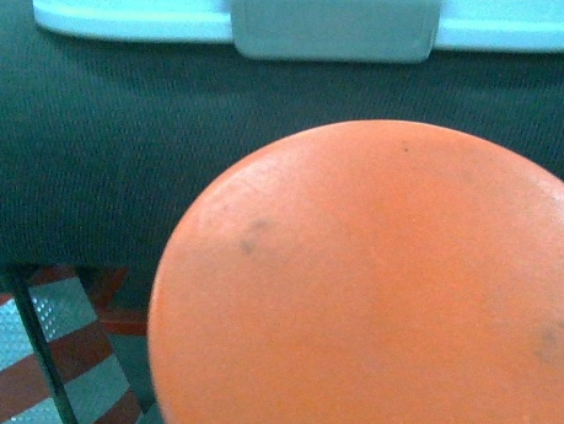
Depth of the spot at (294, 262) from the viewer? No need to be exact.
Approx. 63 millimetres.

Find the depth of the spot at (5, 168). No need to be exact.
Approx. 162 millimetres.

How far is the spot at (175, 205) from where the picture was taken? No need to be exact.
Approx. 162 millimetres.

What is the depth value of the spot at (52, 172)? No need to be exact.
Approx. 162 millimetres.

